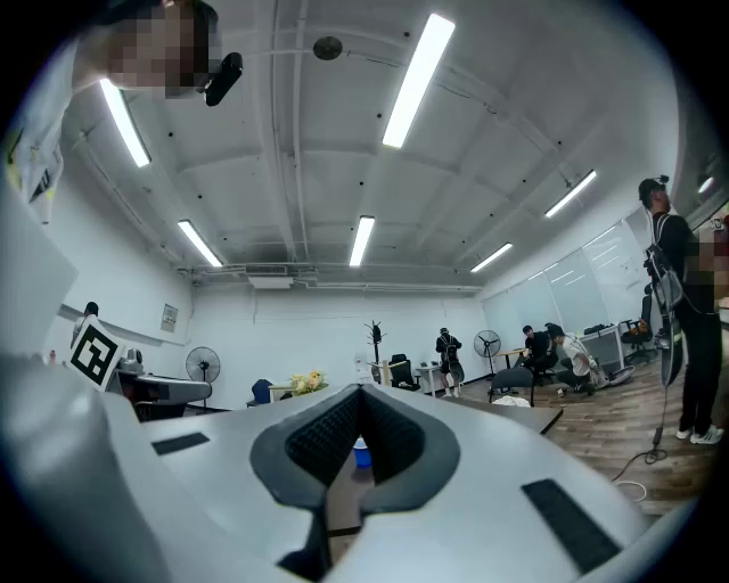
Camera distance of the blue cup at <362, 454> in metres? Reply in plain English.

The estimated depth of the blue cup at <362, 454> from the camera is 0.47 m.

Any idea how far the blue cup at <362, 454> is from point <377, 376> in metres? Reply in plain English.

Going straight from the blue cup at <362, 454> to point <377, 376> covers 2.09 m.

What's the as-the-crow-flies distance from point <516, 309> to point <333, 356> in metres? Reply in plain English.

Between point <516, 309> and point <333, 356>, the distance is 4.67 m.

What's the depth of point <275, 341> in this frame in metres? Reply in plain English.

From where the picture was taken, point <275, 341> is about 3.42 m away.

Point <322, 237> is it farther from camera than point <377, 376>? Write 1 for yes and 0 for no.

1

Estimate the real-world distance between point <352, 363> and point <275, 341>. I need it in metres. Reply in plain English.

Between point <352, 363> and point <275, 341>, the distance is 1.75 m.

From the viewpoint of this shot, is point <333, 356> under 4.8 m away? Write 1 for yes and 0 for no.

1

